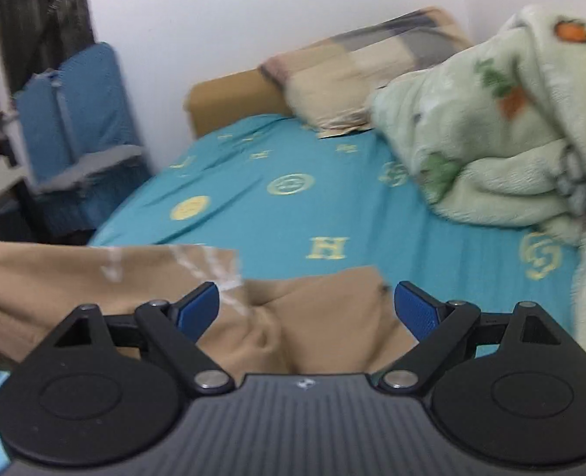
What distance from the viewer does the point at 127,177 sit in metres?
1.154

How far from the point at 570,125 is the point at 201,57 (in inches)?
48.02

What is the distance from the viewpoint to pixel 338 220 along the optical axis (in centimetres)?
44.7

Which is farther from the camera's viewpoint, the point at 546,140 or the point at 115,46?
the point at 115,46

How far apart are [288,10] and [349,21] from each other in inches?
8.90

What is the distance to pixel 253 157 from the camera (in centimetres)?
72.1

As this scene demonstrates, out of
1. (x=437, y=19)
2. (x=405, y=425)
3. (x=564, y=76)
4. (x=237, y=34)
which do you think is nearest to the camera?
(x=405, y=425)

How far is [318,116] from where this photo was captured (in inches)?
31.55

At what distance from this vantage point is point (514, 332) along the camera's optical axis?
68mm

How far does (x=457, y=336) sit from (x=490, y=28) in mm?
1181

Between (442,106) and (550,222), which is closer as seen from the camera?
(550,222)

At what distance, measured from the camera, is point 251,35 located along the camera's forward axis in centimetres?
101.6

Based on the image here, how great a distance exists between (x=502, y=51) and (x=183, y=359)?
1.367 feet

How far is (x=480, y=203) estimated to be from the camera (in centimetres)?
35.0

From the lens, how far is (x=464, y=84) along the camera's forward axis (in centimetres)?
32.4

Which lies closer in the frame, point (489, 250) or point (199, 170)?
point (489, 250)

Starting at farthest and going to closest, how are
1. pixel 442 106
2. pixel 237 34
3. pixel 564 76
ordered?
pixel 237 34, pixel 442 106, pixel 564 76

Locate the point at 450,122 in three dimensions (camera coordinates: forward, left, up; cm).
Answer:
(34.2, -19.3, 13.8)

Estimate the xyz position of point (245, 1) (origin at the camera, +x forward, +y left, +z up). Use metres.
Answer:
(0.944, 0.188, 0.858)

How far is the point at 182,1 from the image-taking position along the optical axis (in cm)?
95.1

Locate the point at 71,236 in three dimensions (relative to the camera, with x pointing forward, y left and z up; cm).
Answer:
(107.0, 88.3, -1.5)

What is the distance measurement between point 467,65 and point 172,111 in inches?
46.64

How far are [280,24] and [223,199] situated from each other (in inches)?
32.19
